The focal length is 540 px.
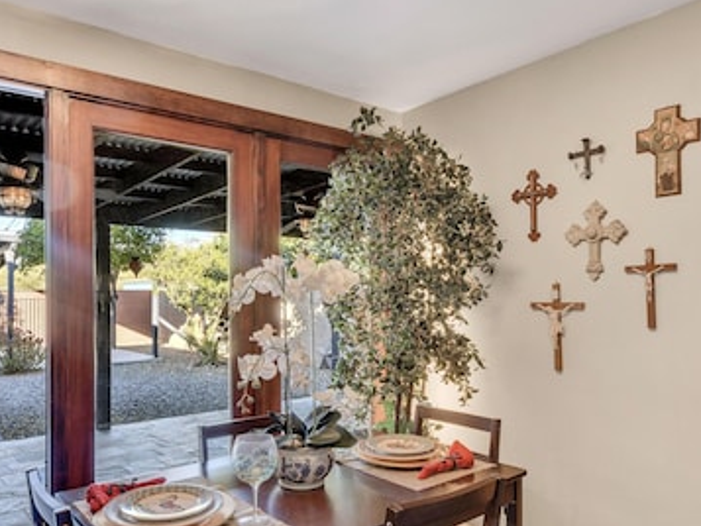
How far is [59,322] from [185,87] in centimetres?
122

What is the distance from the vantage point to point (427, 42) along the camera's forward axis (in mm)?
2568

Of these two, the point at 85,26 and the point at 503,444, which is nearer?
the point at 85,26

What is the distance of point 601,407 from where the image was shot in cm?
256

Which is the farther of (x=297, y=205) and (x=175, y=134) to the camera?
(x=297, y=205)

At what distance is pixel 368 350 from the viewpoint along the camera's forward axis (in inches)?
106

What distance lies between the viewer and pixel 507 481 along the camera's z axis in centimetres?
181

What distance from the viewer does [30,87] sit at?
2.06 m

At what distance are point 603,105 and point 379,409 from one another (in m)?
1.88

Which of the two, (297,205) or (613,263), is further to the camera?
(297,205)

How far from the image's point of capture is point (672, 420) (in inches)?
92.2

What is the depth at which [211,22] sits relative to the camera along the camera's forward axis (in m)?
2.27

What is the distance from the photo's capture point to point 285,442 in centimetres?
183

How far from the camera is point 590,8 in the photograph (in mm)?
2339

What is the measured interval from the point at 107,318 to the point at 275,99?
56.3 inches

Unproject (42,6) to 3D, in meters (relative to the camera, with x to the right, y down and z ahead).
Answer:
(-1.23, -1.02, 2.06)

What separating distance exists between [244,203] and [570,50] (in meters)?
1.73

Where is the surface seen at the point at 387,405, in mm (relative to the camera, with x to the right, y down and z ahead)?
(175, 731, 2817)

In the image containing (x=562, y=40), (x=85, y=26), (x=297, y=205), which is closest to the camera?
(x=85, y=26)

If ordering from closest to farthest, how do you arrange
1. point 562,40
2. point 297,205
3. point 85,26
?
point 85,26, point 562,40, point 297,205

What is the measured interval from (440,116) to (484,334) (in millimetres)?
1299

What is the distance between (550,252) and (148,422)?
2.30 meters

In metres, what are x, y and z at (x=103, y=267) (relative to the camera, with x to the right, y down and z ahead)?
(-1.17, 0.02, 2.44)
